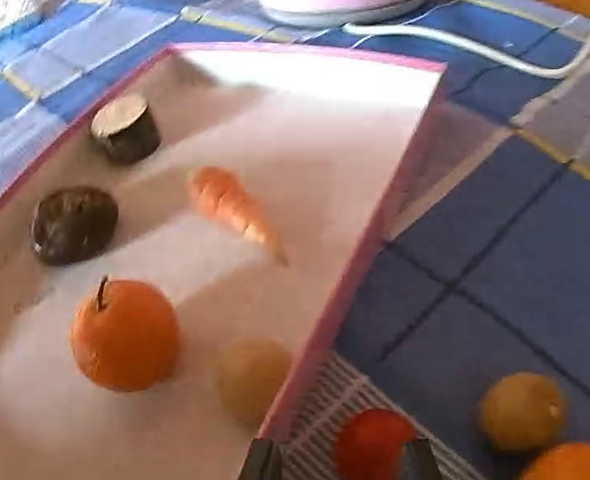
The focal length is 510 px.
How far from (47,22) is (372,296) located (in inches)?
25.40

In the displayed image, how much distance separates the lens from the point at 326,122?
0.878 feet

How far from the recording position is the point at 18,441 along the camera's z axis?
16.4 cm

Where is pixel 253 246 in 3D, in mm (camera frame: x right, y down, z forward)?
(-18, 2, 212)

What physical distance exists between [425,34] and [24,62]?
43.3cm

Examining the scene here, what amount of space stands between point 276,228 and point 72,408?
0.113 m

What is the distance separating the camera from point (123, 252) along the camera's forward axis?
0.224 meters

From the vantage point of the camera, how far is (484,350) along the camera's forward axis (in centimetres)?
16.8

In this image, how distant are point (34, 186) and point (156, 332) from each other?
0.485 feet

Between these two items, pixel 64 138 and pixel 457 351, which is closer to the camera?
pixel 457 351

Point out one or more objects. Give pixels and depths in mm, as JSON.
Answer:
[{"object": "yellow fruit", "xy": [251, 382], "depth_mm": 145}, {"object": "yellow-green fruit", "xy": [522, 411], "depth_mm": 132}, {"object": "orange", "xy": [125, 333], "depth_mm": 151}, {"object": "small red fruit", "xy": [373, 446], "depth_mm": 134}]

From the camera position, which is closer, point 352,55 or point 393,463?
point 393,463

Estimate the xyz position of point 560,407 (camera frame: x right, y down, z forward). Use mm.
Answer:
(81, 49, 132)

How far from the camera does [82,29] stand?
0.513 m

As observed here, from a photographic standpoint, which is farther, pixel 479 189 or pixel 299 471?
pixel 479 189

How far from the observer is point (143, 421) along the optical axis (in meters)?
0.164

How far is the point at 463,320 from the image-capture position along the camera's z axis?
0.582 ft

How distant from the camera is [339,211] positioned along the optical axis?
0.218 m
